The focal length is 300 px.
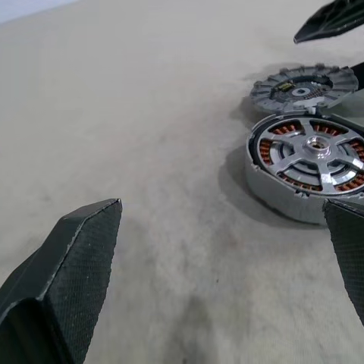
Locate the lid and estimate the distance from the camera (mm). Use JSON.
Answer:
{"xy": [304, 85], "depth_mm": 255}

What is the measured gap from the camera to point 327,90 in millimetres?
243

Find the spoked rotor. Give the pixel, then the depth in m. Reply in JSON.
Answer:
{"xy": [316, 148], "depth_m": 0.190}

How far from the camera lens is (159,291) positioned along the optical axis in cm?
16.3

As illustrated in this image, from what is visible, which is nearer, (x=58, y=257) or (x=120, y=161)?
(x=58, y=257)

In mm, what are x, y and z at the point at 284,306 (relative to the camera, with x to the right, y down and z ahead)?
(54, 65, 150)

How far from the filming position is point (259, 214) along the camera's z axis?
19.2 cm

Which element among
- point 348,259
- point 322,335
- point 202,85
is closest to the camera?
point 348,259

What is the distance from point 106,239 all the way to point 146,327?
8.4 centimetres

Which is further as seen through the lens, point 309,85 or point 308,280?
point 309,85

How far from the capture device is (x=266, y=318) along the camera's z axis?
0.147 metres

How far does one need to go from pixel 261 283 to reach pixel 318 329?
35 mm

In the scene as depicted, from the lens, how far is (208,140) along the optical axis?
248 millimetres

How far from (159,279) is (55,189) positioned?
0.111m

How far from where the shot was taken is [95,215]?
83 mm

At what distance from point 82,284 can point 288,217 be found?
151mm

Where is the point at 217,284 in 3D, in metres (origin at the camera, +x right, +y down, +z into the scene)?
(0.020, 0.058, 0.163)

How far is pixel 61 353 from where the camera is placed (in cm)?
6.3

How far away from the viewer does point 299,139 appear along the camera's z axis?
0.197 meters
